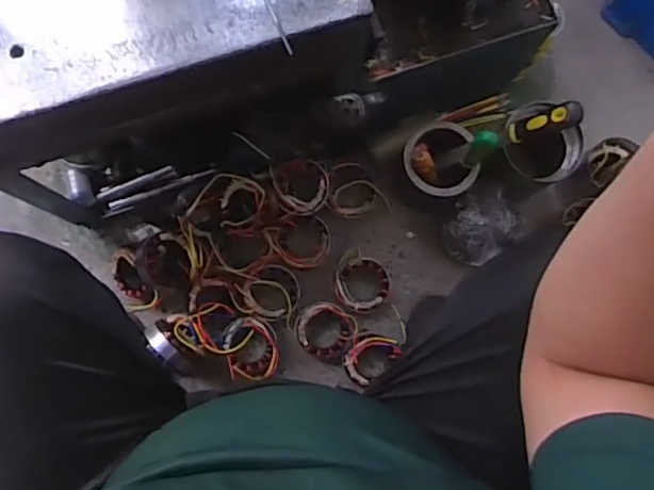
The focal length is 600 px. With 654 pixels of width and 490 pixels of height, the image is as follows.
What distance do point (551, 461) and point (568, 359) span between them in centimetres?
7.7

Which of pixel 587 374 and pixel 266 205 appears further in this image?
pixel 266 205

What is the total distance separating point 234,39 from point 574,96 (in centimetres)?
74.6

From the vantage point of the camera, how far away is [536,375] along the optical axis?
1.482 feet

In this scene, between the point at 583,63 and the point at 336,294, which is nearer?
the point at 336,294

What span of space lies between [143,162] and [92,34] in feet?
1.342

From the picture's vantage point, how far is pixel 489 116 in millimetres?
1034

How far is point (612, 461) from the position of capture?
0.385 m

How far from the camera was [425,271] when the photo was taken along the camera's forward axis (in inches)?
38.81

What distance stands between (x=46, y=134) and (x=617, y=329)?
58.9cm

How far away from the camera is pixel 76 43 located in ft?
1.901

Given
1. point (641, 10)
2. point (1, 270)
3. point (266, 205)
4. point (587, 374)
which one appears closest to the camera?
point (587, 374)

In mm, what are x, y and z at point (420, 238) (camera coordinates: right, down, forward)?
(156, -12, 1003)

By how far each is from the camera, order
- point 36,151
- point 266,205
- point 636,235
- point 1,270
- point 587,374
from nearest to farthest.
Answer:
point 636,235, point 587,374, point 1,270, point 36,151, point 266,205

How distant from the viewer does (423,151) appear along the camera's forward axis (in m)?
0.854

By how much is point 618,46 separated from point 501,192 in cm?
41.8

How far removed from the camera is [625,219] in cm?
38.1

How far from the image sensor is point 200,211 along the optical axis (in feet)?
3.152

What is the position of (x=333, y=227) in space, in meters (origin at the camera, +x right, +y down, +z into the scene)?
(0.012, -0.029, 0.993)

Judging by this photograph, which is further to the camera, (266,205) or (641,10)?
(641,10)

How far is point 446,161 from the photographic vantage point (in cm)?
89.5

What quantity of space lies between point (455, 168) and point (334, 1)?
374mm

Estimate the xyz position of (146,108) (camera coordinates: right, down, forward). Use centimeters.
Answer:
(-21.4, -16.3, 71.0)
